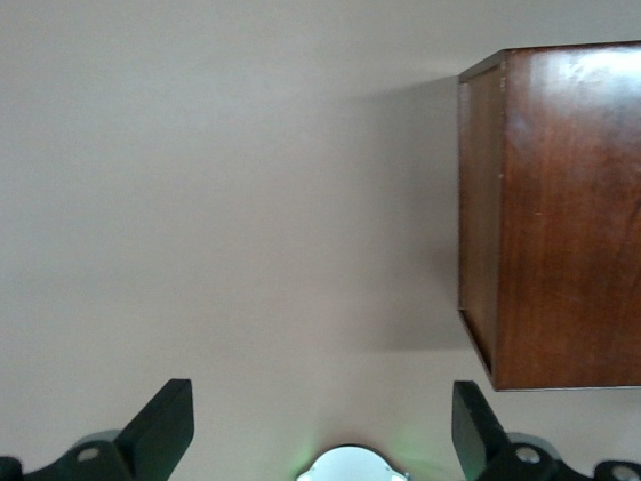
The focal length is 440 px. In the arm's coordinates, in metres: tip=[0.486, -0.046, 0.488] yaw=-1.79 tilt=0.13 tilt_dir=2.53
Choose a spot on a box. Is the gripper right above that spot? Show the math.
Box: at (598, 209)
Where the gripper would land: (358, 210)
Gap right in the image ≈ 0.235 m
Gap up in the image ≈ 0.030 m
Image right, in the arm's axes = (cos(yaw), sin(yaw)) = (cos(-1.79), sin(-1.79)) = (-0.217, -0.976)
Image up, in the arm's axes = (-sin(yaw), cos(yaw)) = (0.976, -0.217)
Move = gap right * image right + gap up * image up = 0.235 * (-0.217, -0.976) + 0.030 * (0.976, -0.217) = (-0.022, -0.236) m
New position = tip + move = (0.486, -0.046) + (-0.022, -0.236) = (0.464, -0.282) m
Distance to move = sqrt((-0.022)^2 + (-0.236)^2) = 0.237 m
Lined up (within 0.02 m)? 0.237 >= 0.02, so no
